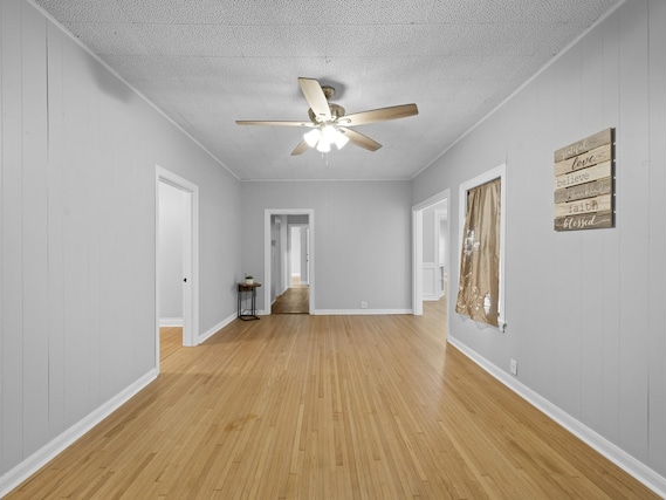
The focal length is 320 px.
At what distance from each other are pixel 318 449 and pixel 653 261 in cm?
210

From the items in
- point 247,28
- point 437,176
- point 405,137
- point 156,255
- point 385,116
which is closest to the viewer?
point 247,28

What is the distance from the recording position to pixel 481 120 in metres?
3.48

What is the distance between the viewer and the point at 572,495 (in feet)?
5.40

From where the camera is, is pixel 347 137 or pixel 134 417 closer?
pixel 134 417

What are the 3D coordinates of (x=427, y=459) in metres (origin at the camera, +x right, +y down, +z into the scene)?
(0.55, 1.22, 1.91)

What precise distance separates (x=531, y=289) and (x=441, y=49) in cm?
197

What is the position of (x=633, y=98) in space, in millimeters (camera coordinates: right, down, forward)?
(1632, -820, 1804)

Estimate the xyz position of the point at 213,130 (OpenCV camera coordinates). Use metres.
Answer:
(-1.38, -1.38, 3.72)

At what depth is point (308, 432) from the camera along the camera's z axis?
2.18 m

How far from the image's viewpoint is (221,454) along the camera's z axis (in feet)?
6.36

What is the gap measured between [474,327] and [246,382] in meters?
2.52

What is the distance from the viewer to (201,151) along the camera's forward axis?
4310mm

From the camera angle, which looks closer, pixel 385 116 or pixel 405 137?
pixel 385 116

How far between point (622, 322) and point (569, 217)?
74cm

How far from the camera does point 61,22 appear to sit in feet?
6.40

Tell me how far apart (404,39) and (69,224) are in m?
2.48

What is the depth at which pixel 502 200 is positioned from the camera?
3093mm

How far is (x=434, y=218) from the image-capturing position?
8.71 m

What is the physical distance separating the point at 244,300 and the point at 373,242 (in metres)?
2.73

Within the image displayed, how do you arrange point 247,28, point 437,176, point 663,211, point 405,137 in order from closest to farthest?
point 663,211
point 247,28
point 405,137
point 437,176

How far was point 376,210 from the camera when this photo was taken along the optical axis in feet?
20.8

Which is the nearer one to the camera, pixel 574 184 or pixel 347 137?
pixel 574 184
